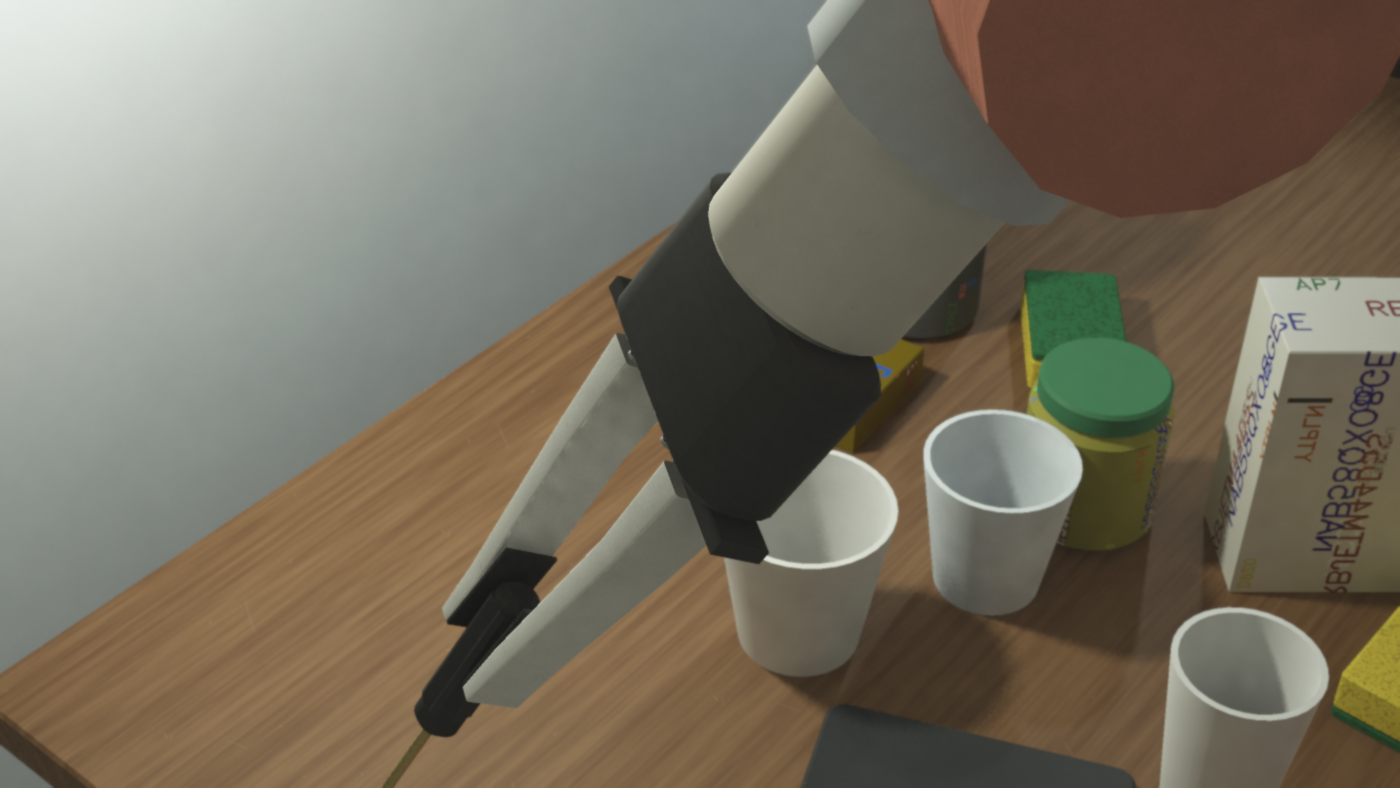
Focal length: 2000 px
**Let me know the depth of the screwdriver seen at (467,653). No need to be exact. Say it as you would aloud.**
sixty-three centimetres

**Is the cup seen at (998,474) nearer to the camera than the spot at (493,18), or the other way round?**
the cup seen at (998,474)

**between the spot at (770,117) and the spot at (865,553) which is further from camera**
the spot at (770,117)

